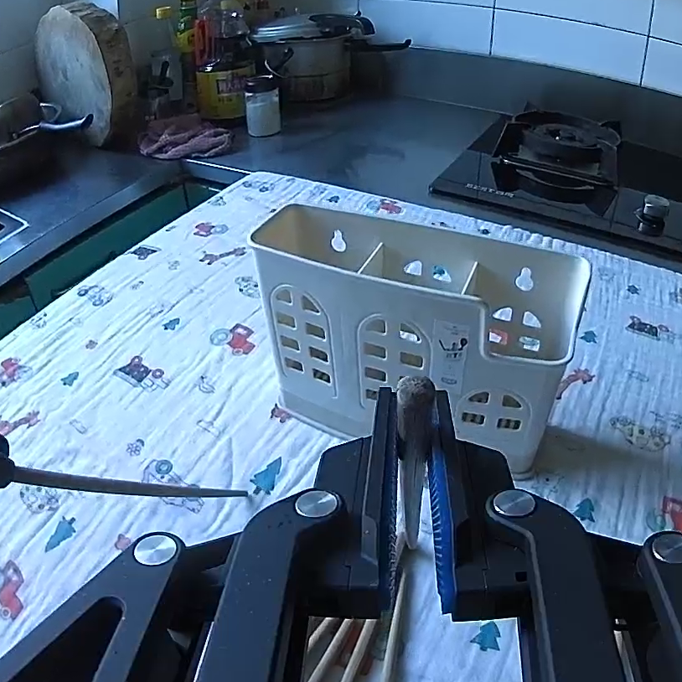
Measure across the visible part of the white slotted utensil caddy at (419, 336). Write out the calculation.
Actual span ≈ 18.4 cm
Edge pixels: (264, 302), (565, 368)
Apparent span = √((565 - 264)² + (368 - 302)²) = 308 px
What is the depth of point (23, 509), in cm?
26.8
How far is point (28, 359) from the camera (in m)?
0.394
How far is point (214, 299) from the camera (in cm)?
48.5
